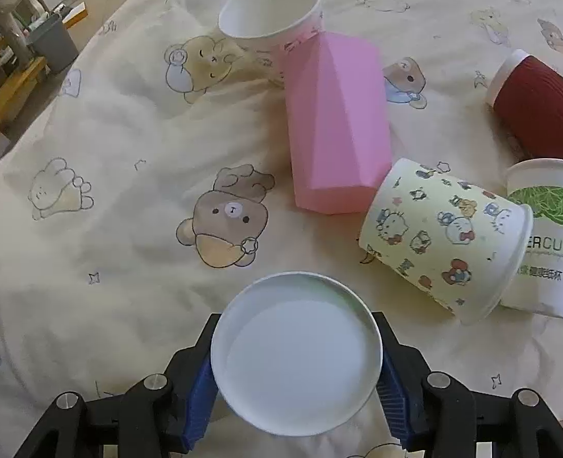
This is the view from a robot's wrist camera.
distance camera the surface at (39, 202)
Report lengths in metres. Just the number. 0.174
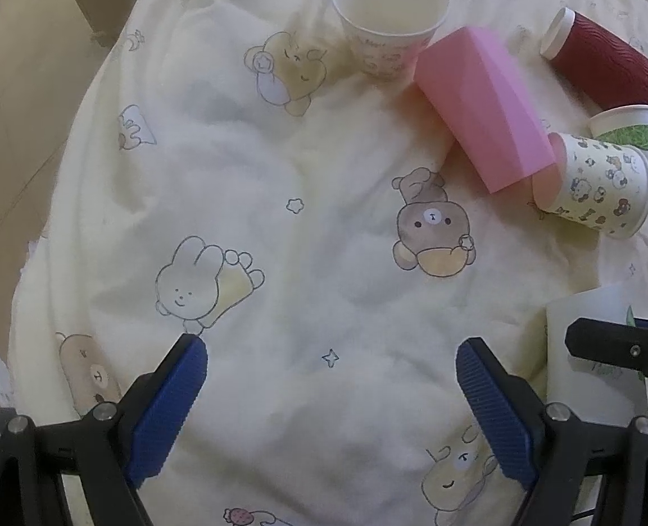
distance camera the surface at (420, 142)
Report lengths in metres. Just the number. 0.204
